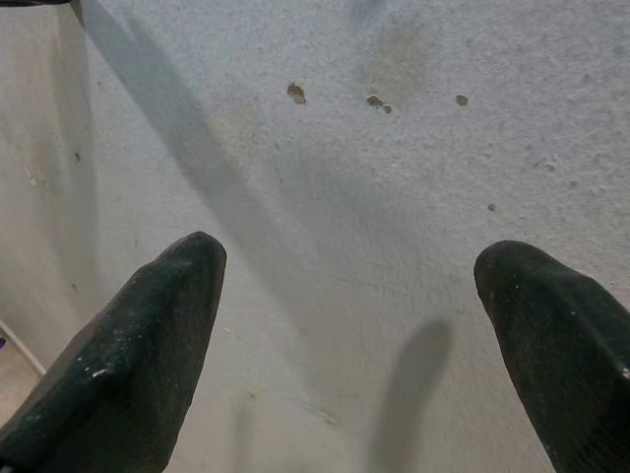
Along the camera's viewing axis, point (x=491, y=22) is 101 millimeters out.
The nearer to the camera, of point (x=551, y=56) and point (x=131, y=324), is point (x=131, y=324).
Measured point to point, point (x=491, y=22) and point (x=330, y=314) are 134 millimeters apart.
Along the camera's viewing axis, point (x=418, y=346) is 163 millimeters out.
Between point (x=330, y=314) and point (x=507, y=85), the more distant from the lens is point (x=330, y=314).
